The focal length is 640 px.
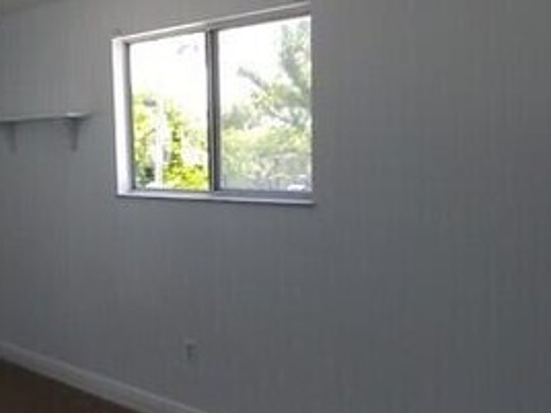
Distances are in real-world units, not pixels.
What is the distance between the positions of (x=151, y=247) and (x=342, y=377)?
46.8 inches

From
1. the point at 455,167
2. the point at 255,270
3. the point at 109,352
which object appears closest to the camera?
the point at 455,167

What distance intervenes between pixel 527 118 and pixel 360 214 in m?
0.69

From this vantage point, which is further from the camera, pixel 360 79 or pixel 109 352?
pixel 109 352

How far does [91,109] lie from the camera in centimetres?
347

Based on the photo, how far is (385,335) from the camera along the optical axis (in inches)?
106

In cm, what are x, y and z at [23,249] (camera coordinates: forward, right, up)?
(393, -163, -28)

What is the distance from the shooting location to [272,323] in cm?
299

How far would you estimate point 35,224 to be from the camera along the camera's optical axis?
3.83m

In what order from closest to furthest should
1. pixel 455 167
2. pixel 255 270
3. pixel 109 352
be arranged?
1. pixel 455 167
2. pixel 255 270
3. pixel 109 352

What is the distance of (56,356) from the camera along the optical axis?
12.6 ft

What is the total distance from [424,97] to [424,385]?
43.9 inches

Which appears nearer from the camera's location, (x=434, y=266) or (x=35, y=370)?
(x=434, y=266)

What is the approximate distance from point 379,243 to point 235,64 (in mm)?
1122

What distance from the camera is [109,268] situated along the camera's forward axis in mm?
3522

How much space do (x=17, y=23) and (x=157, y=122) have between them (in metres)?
1.19

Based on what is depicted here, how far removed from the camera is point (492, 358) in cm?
248

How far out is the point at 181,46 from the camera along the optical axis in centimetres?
327

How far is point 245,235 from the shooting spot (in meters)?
3.01

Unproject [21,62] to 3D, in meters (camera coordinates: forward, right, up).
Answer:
(3.75, -1.55, 0.88)

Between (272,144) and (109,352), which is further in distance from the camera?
(109,352)

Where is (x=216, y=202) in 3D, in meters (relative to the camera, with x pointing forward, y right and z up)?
(3.08, -0.29, 0.02)

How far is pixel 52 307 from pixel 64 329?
0.55 feet
